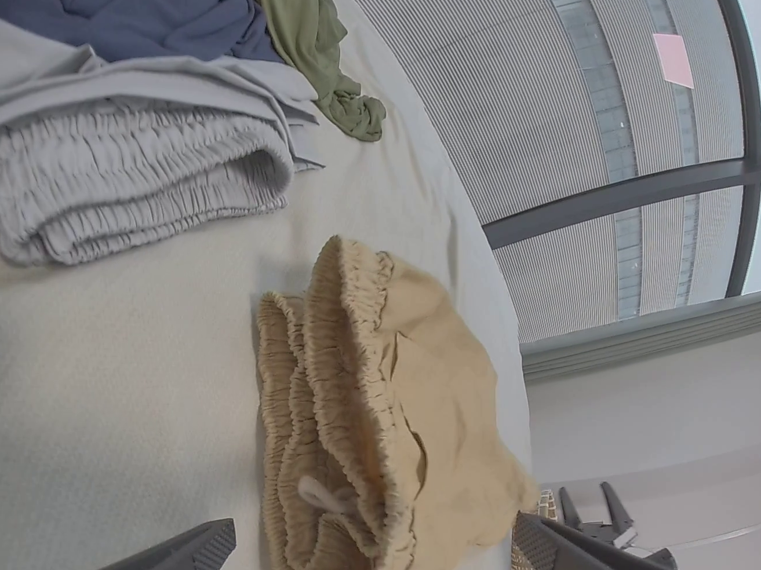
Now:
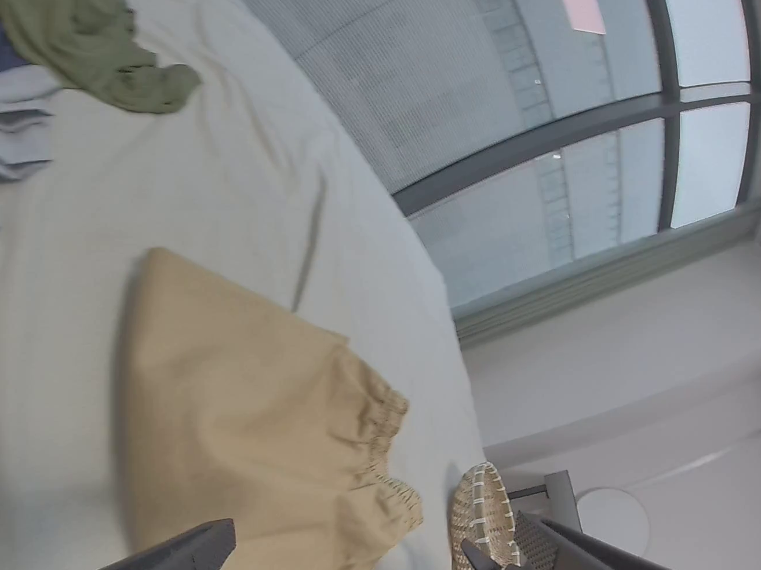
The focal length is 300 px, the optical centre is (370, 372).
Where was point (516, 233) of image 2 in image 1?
[590, 279]
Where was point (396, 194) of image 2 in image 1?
[485, 227]
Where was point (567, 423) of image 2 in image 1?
[611, 474]
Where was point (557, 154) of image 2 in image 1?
[639, 208]
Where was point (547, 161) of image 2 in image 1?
[627, 212]
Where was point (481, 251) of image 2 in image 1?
[554, 293]
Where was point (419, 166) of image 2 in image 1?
[507, 204]
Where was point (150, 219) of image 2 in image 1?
[375, 233]
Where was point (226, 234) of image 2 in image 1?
[411, 256]
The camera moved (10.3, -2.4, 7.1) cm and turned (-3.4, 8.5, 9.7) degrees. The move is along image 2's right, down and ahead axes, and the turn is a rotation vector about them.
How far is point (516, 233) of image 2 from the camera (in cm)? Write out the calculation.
Same point in image 1: (590, 279)
Lens distortion: too large to triangulate
Estimated depth: about 150.9 cm
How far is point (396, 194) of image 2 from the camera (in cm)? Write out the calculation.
Same point in image 1: (485, 227)
Lens distortion: too large to triangulate
Estimated depth: about 139.9 cm
